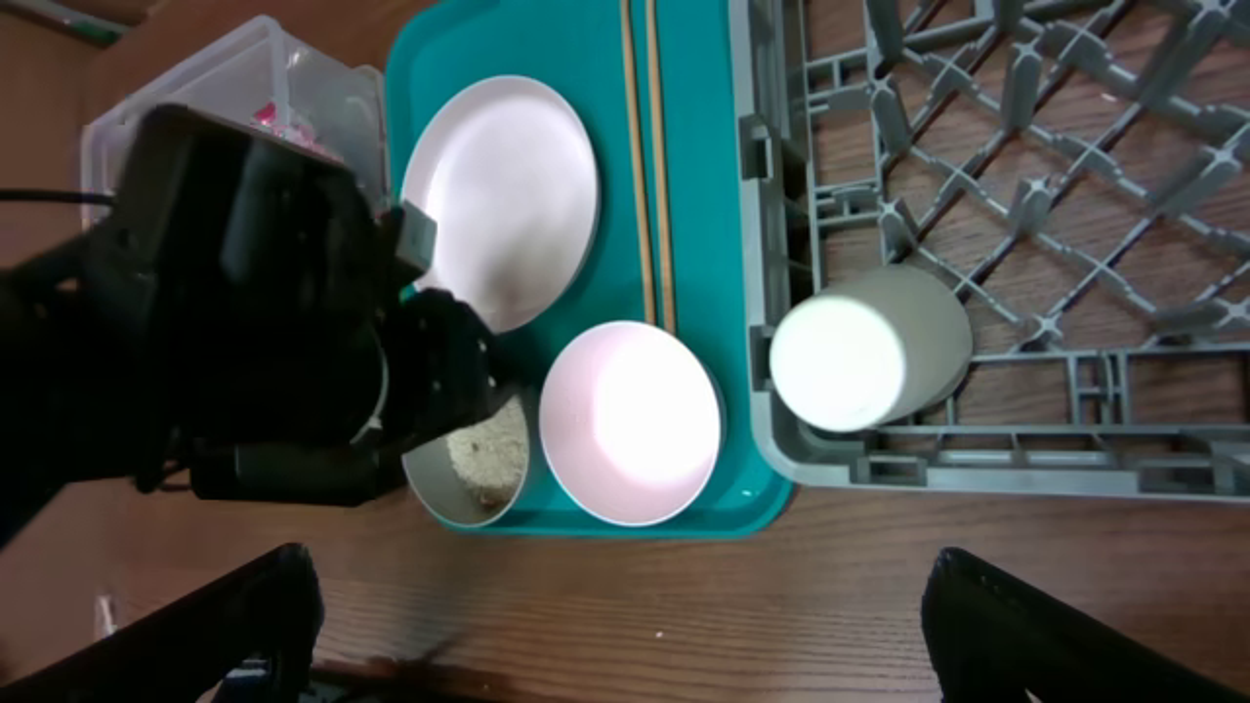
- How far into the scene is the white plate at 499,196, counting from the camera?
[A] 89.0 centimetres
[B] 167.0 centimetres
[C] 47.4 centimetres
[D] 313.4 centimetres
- [C] 47.4 centimetres
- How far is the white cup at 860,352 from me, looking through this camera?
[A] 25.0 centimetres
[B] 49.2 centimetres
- [A] 25.0 centimetres
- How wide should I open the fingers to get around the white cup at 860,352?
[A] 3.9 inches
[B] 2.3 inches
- [B] 2.3 inches
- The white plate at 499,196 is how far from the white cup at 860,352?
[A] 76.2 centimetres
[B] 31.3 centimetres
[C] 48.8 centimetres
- [B] 31.3 centimetres
